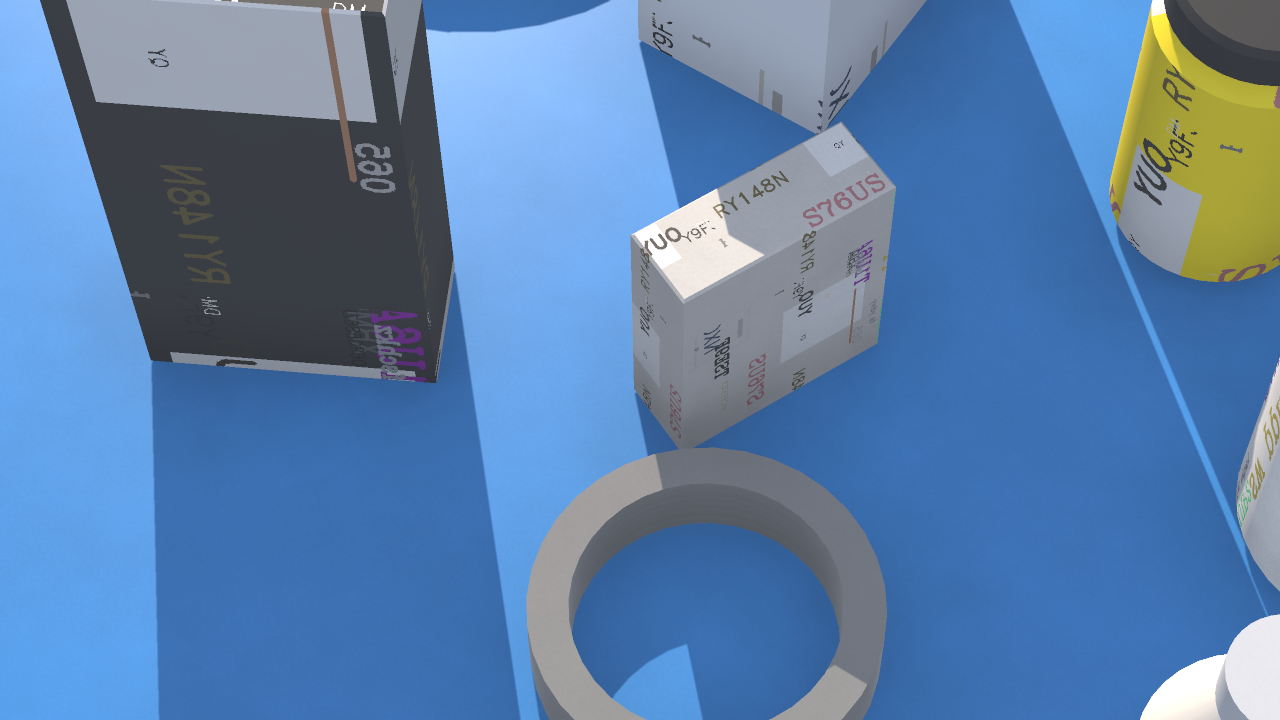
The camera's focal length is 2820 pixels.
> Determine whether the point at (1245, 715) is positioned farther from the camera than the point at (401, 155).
Nope
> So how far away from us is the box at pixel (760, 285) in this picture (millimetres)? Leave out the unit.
772
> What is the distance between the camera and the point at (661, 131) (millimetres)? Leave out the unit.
886
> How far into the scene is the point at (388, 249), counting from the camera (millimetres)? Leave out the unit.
778
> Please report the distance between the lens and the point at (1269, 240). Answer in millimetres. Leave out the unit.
833
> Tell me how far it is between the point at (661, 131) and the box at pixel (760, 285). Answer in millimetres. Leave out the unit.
128
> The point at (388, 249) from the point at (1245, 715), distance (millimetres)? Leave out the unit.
283
